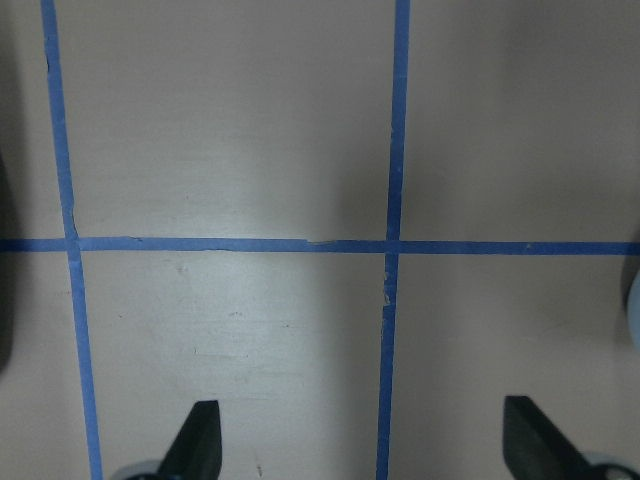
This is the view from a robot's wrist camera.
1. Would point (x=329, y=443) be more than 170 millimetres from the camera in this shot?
yes
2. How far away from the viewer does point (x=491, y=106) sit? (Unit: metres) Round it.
0.32 metres
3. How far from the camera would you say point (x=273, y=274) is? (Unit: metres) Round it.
0.35 metres
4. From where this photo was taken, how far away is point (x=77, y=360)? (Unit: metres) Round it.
0.37 metres
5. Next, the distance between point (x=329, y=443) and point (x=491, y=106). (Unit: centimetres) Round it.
29 centimetres
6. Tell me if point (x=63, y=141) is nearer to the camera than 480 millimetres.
yes
